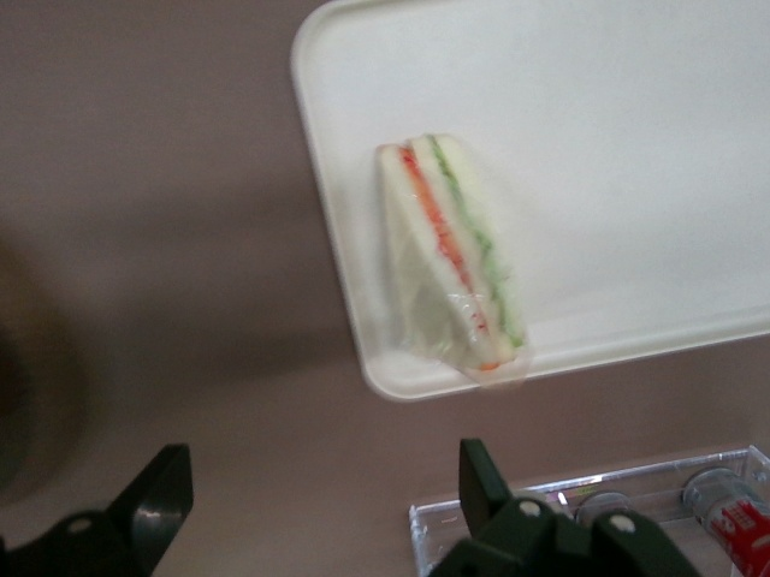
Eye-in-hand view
> State the lateral offset of the cream tray located at (625, 180) with respect to the gripper tips.
17.2 cm right
> Which way is the sandwich located at (454, 256) from the gripper, left or right?
Right
> how far forward must the claw go to be level with the cream tray located at (625, 180)
16.6 cm
> So how far away from us is the sandwich located at (454, 256) in this picture?
31.5 cm
